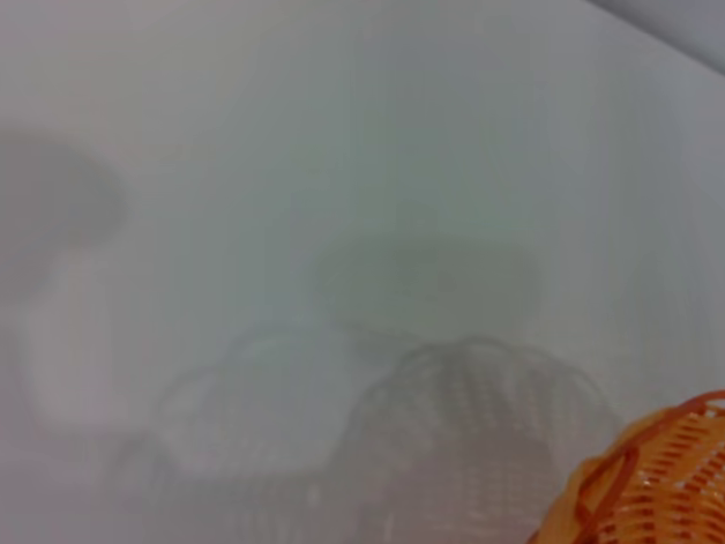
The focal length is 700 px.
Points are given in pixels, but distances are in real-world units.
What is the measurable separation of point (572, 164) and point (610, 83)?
0.068 meters

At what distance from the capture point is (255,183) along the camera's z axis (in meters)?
0.247

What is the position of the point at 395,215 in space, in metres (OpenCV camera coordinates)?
(0.013, -0.023, 0.282)

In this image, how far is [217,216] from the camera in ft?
0.775

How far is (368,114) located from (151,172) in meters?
0.097

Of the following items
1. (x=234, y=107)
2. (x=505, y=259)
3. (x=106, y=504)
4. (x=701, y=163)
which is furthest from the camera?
(x=701, y=163)

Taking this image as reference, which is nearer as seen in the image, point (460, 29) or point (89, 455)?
point (89, 455)

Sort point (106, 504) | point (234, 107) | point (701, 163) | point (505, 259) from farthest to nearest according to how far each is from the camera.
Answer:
point (701, 163) → point (505, 259) → point (234, 107) → point (106, 504)

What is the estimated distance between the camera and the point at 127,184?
8.67 inches

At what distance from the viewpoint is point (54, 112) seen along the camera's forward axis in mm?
212

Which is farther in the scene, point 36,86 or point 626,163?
point 626,163

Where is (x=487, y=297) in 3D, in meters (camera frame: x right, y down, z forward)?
(0.054, 0.011, 0.302)

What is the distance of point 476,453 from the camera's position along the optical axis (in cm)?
27.8

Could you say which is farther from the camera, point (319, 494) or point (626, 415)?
point (626, 415)

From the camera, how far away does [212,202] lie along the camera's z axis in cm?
23.6

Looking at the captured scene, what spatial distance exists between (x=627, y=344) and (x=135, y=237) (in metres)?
0.243

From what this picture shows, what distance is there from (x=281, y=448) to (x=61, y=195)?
0.104 meters

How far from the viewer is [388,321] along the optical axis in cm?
27.0

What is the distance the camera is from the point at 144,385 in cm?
21.2

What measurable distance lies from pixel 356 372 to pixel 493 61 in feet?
0.564

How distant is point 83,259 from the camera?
0.686 feet

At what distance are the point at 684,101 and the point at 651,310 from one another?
0.480ft

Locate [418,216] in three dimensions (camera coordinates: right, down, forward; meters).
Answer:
(0.023, -0.023, 0.289)
